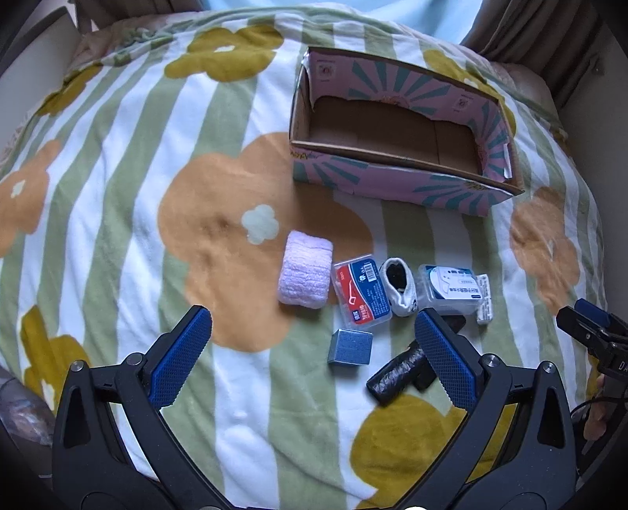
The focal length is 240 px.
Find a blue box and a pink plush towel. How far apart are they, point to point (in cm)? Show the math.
Blue box: at (349, 347), depth: about 22.3 cm
Pink plush towel: at (306, 270), depth: about 24.4 cm
Offset in the image plane: about 8.8 cm
Depth offset = 24.4 - 22.3 = 2.1 cm
Total distance = sqrt(offset in the image plane^2 + depth offset^2) = sqrt(8.8^2 + 2.1^2) = 9.0 cm
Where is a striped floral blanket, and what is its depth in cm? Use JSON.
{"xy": [149, 193], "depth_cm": 27.6}
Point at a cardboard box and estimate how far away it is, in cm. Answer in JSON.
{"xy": [378, 128], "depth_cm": 34.3}
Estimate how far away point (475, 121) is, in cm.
32.5
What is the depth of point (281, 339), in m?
0.242
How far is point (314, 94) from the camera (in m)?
0.319
